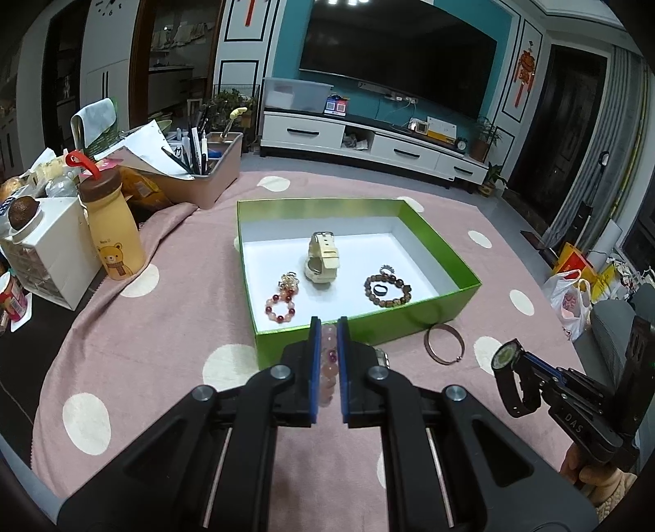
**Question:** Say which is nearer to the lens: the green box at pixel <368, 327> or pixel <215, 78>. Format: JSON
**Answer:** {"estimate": "green box at pixel <368, 327>"}

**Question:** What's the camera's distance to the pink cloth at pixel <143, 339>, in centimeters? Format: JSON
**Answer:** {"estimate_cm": 21.3}

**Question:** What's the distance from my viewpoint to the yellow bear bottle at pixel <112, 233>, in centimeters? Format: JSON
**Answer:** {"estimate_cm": 22.2}

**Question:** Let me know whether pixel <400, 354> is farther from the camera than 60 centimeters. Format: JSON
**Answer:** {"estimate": false}

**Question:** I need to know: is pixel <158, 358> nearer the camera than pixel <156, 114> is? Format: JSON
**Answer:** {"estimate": true}

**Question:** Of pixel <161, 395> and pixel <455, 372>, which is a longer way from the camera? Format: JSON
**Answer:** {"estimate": "pixel <455, 372>"}

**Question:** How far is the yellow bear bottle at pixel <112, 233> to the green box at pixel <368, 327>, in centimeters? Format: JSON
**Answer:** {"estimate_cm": 31.6}

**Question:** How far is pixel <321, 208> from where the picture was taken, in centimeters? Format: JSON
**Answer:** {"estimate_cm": 36.9}

